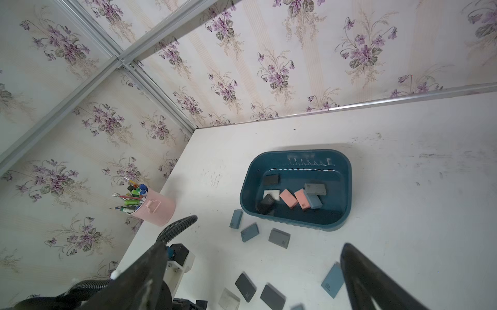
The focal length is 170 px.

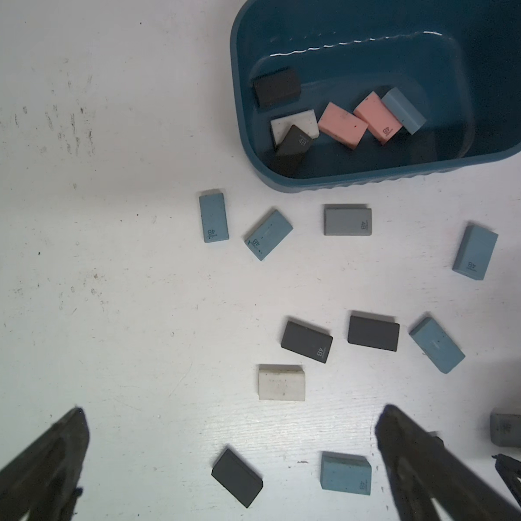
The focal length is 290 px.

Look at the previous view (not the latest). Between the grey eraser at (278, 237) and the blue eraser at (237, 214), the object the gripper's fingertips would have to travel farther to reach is the blue eraser.
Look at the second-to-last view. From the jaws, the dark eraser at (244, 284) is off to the left as seen in the photo.
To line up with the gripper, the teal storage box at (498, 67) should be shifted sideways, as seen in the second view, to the left.
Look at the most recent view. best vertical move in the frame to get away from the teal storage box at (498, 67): down
